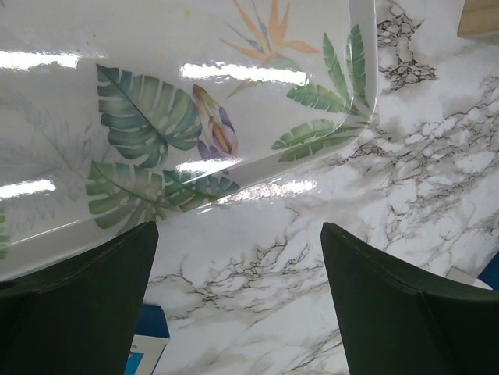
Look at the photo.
my fingertips and the floral tray @ column 146, row 109, less than 5.7 centimeters apart? No
